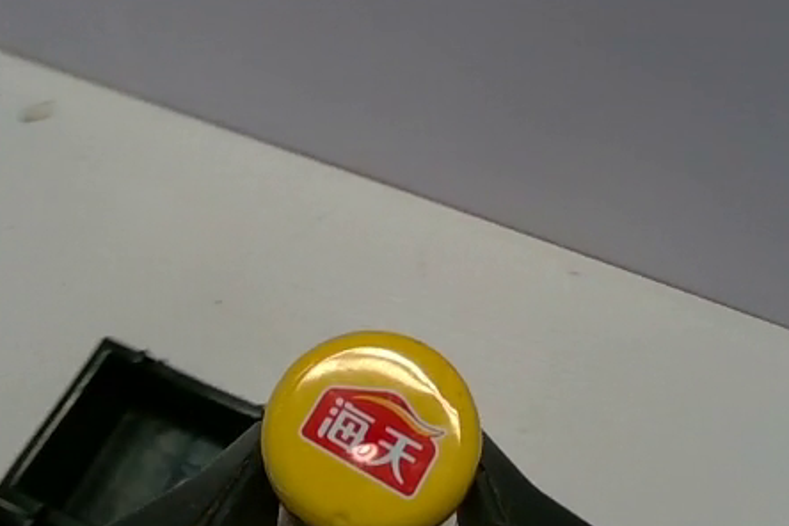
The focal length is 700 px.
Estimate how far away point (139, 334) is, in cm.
54.9
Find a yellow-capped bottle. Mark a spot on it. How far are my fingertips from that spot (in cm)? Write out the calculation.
Where the fingertips would meet: pixel (370, 438), depth ≈ 14.9 cm
Yellow-capped bottle: pixel (370, 425), depth ≈ 9.9 cm
Ahead = object depth - fingertip depth = 9.9 - 14.9 = -5.0 cm
Right of the fingertips ≈ 0.2 cm
Down from the fingertips ≈ -0.7 cm
Straight-line distance = √(ahead² + right² + down²) = √((-5.0)² + 0.2² + (-0.7)²) = 5.1 cm
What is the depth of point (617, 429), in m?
0.551
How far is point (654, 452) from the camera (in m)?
0.546
